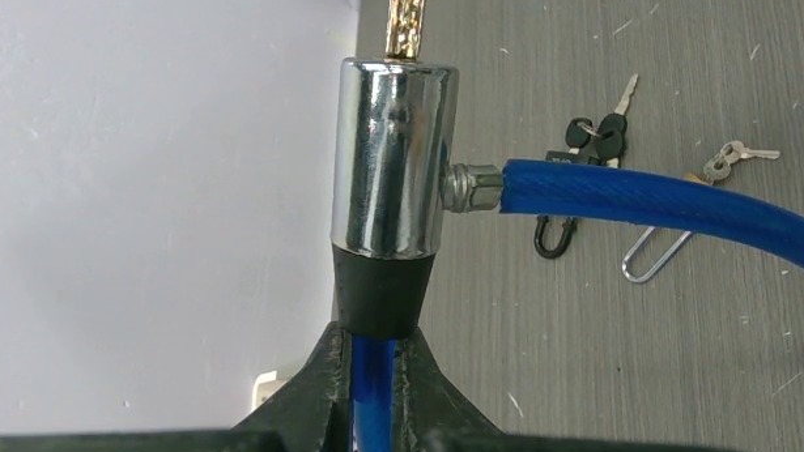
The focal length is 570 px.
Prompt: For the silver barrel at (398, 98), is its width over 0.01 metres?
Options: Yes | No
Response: Yes

